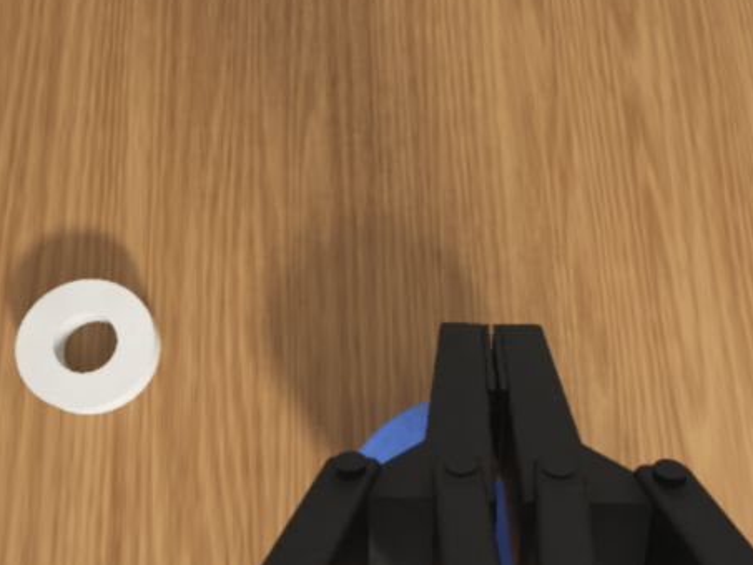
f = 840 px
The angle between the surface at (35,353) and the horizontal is 0°.
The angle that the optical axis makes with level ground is 74°.
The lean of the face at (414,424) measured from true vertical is 30°.
